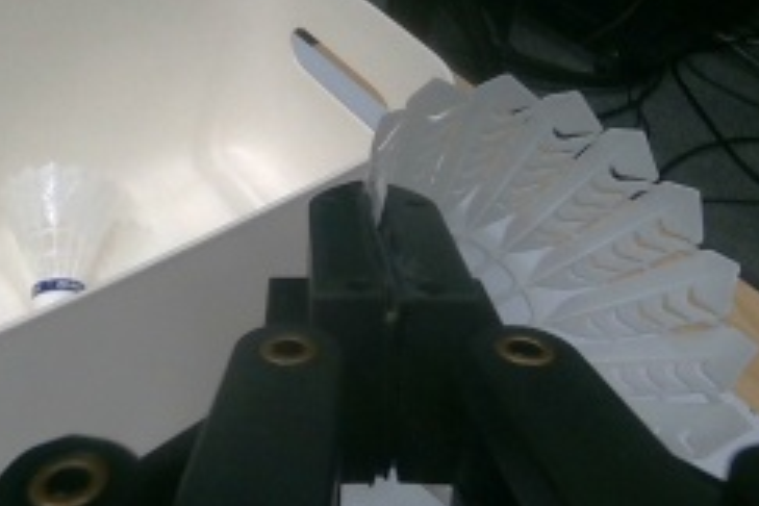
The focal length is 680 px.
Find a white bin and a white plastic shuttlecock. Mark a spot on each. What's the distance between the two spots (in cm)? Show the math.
White bin: pixel (107, 60), depth ≈ 36.5 cm
White plastic shuttlecock: pixel (64, 201), depth ≈ 34.6 cm
Gap in the image plane ≈ 7.8 cm
Depth gap = 36.5 − 34.6 = 1.9 cm
Straight-line distance = √(gap in the image plane² + depth gap²) = √(7.8² + 1.9²) = 8.0 cm
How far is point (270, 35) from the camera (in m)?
0.377
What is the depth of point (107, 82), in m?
0.373
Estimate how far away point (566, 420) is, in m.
0.061
